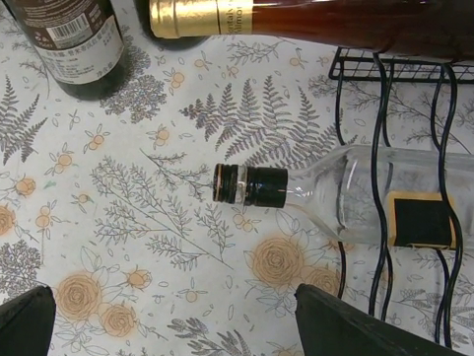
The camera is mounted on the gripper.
When the dark bottle located at (69, 27) and the wine bottle located at (469, 32) are slid together sideways, which edge of the dark bottle located at (69, 27) makes contact, left or right?
right
Numbering them 1 and 2 from the left in this photo, which gets number 1, the wine bottle located at (469, 32) or the dark bottle located at (69, 27)?
the dark bottle
Dragging the wine rack located at (359, 66) to the left in the image: away from the centre or toward the centre?
toward the centre
